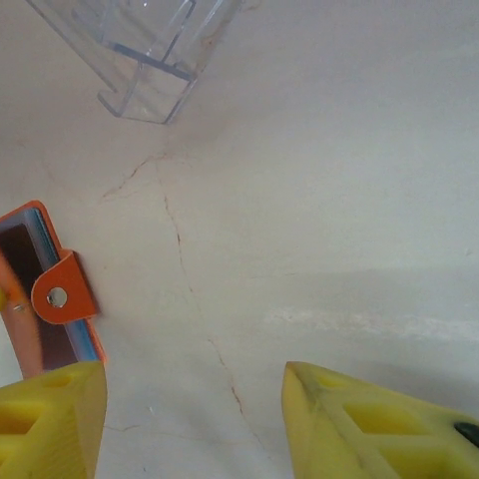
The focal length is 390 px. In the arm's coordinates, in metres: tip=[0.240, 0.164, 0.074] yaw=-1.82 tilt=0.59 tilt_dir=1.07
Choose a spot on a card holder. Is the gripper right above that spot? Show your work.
Card holder: pixel (49, 309)
Spot straight below the gripper: (287, 284)
Gap right in the picture ≈ -0.116 m
Gap up in the picture ≈ -0.037 m
Picture right, in the arm's axes = (cos(yaw), sin(yaw)) = (cos(-1.82), sin(-1.82)) = (-0.247, -0.969)
Picture up, in the arm's axes = (-sin(yaw), cos(yaw)) = (0.969, -0.247)
Move = gap right × picture right + gap up × picture up = -0.116 × (-0.247, -0.969) + (-0.037) × (0.969, -0.247) = (-0.007, 0.122) m
New position = tip + move = (0.240, 0.164) + (-0.007, 0.122) = (0.233, 0.286) m
Length of the move = √((-0.007)² + 0.122²) = 0.122 m
Lined up (within 0.02 m)? 0.122 ≥ 0.02, so no
